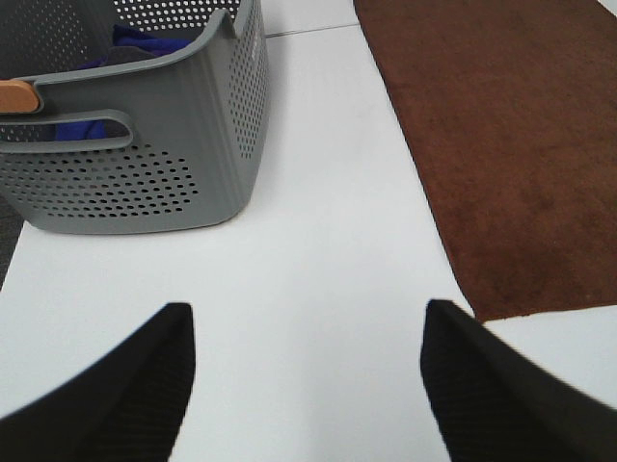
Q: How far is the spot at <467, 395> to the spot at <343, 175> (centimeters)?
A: 41
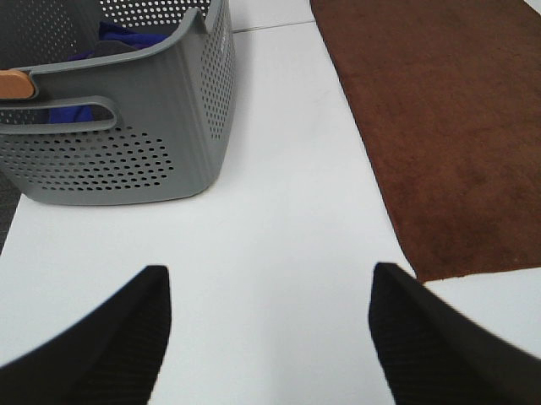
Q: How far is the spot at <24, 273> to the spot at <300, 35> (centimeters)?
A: 51
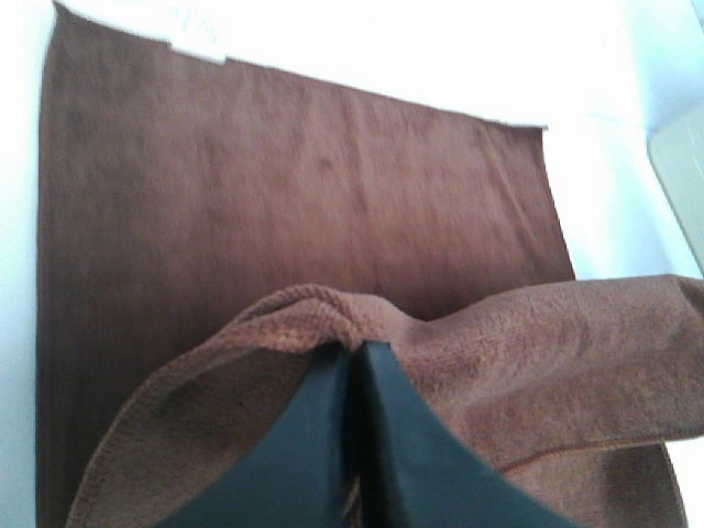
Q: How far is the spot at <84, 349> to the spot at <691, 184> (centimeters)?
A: 50
